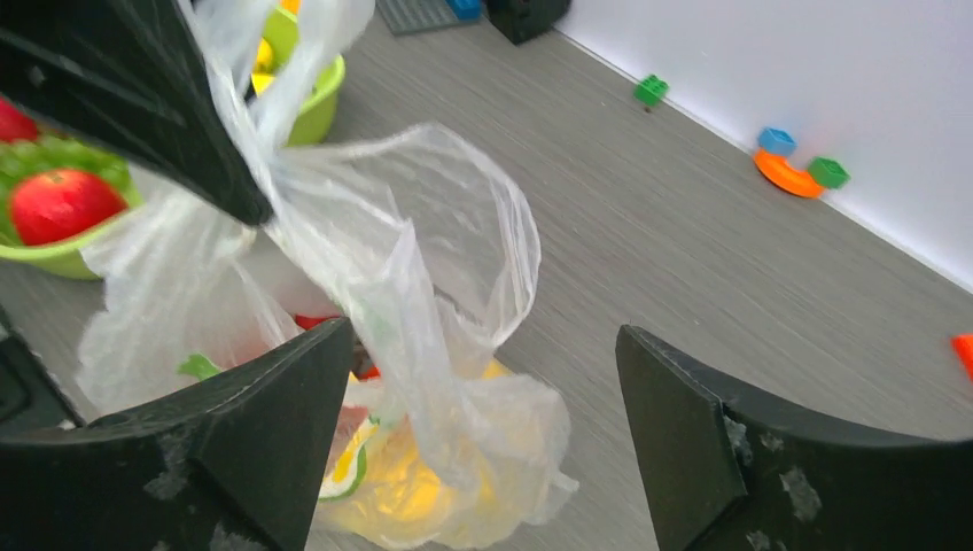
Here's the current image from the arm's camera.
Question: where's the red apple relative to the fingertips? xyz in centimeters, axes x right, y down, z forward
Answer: -34.3, -7.8, 24.5

